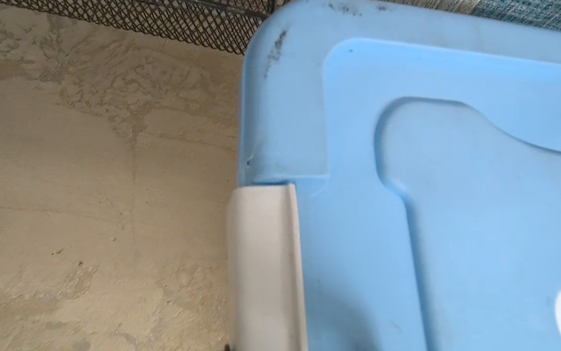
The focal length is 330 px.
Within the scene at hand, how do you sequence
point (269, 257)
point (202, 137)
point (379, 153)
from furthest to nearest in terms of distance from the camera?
point (202, 137), point (379, 153), point (269, 257)

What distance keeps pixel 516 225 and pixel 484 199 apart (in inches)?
0.61

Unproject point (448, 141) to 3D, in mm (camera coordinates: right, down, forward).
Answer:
(63, -12, 119)

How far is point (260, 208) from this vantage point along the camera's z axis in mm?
97

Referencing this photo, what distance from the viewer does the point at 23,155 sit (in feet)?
0.862

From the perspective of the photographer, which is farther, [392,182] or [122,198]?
[122,198]

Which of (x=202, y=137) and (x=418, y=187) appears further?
(x=202, y=137)

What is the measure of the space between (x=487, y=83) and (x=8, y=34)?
0.350m

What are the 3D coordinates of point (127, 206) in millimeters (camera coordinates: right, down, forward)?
(-116, 23, 265)

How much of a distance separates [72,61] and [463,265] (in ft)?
1.048

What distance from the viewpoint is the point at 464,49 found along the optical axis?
0.129m

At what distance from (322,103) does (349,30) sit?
0.101ft

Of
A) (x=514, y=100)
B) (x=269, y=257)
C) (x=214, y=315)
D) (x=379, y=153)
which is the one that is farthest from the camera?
(x=214, y=315)

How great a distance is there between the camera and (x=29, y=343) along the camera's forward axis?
0.228m

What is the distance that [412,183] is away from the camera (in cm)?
11.0

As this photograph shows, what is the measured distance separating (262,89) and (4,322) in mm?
241

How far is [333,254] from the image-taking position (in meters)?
0.098

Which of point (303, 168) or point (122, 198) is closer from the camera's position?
point (303, 168)

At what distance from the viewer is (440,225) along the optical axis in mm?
108

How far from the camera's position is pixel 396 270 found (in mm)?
101

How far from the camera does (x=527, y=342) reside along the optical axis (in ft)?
0.333

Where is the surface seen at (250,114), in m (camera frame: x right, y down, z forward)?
(-0.009, -0.018, 0.108)

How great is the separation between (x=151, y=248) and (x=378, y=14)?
0.219 metres
